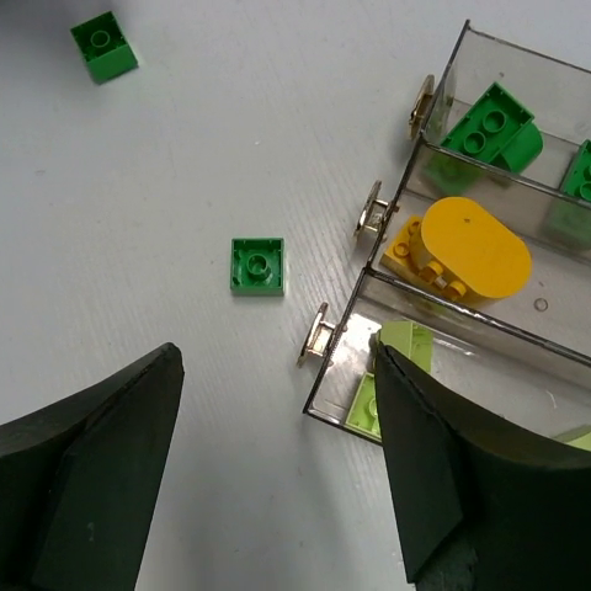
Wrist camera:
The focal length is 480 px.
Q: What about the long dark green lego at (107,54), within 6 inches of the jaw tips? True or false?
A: False
